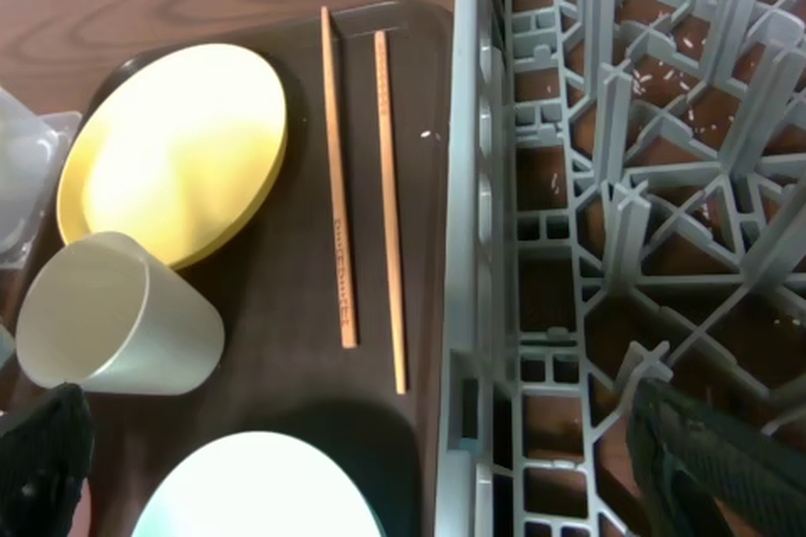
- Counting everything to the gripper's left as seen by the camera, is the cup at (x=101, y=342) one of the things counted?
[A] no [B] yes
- [B]
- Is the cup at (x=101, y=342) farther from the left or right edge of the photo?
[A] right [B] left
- [A]
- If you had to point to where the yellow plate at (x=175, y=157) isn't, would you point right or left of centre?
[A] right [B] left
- [A]
